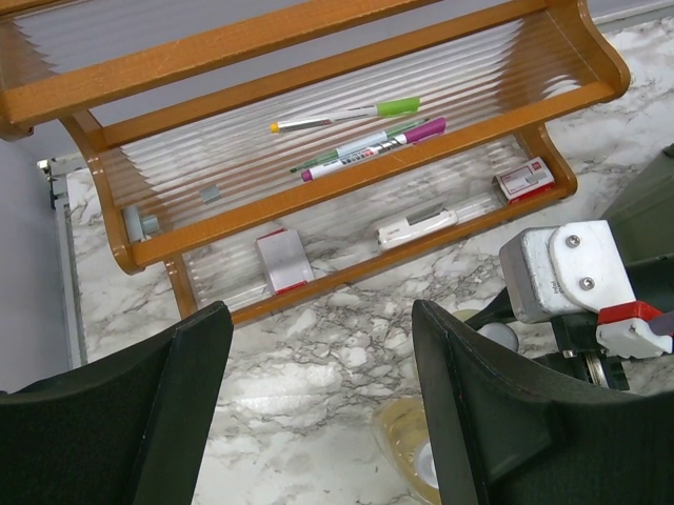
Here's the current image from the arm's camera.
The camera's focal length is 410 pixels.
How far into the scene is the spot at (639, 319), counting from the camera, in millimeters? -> 160 millimeters.
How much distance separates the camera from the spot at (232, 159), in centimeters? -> 37.2 centimeters.
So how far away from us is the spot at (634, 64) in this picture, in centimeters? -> 61.2 centimeters.
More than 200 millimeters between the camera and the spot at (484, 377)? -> No.
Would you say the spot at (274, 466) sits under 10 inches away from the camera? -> No.
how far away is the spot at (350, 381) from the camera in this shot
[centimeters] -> 45.8 centimeters.
